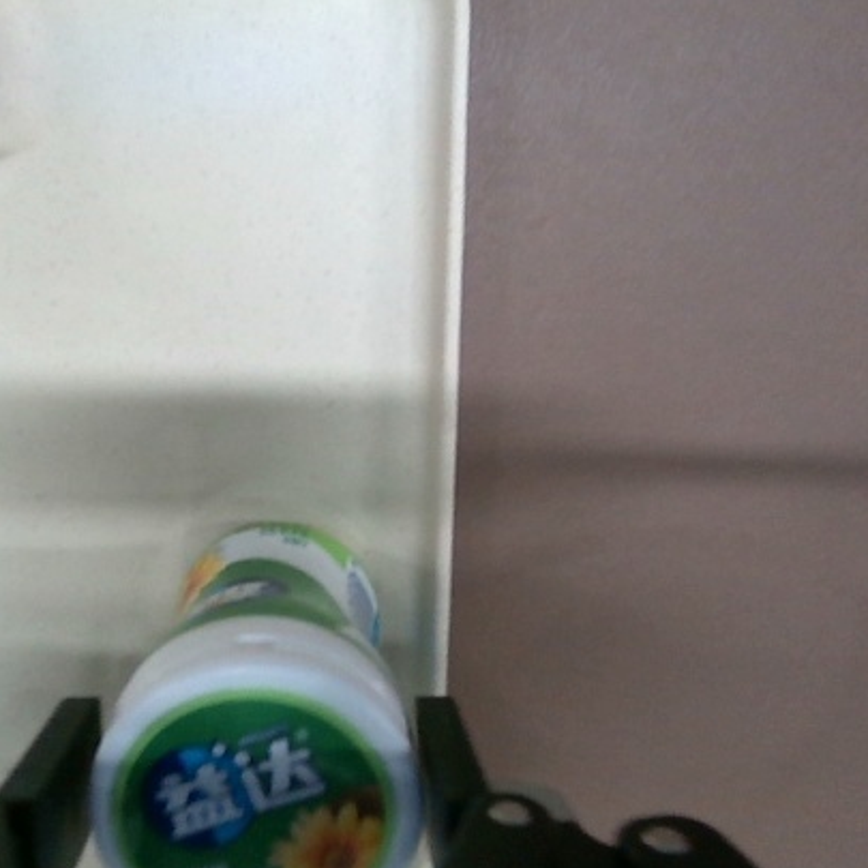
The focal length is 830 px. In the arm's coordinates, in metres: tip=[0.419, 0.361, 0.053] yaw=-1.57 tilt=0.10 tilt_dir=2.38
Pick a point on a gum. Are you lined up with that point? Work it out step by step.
Gum: at (258, 787)
Spot straight below the gripper: (264, 726)
Offset right in the image ~ 0.003 m
Offset up in the image ~ 0.005 m (measured parallel to the ground, though from here the point appears below the landing spot)
Image right, in the arm's axes = (cos(yaw), sin(yaw)) = (cos(-1.57), sin(-1.57)) = (0.001, -1.000)
Image up, in the arm's axes = (-sin(yaw), cos(yaw)) = (1.000, 0.001)
Move = offset right * image right + offset up * image up = 0.003 * (0.001, -1.000) + 0.005 * (1.000, 0.001) = (0.005, -0.003) m
Goal = tip + move = (0.419, 0.361) + (0.005, -0.003) = (0.424, 0.358) m
Length of the move = sqrt(0.005**2 + (-0.003)**2) = 0.006 m
Lined up (within 0.02 m)? 0.006 < 0.02, so yes
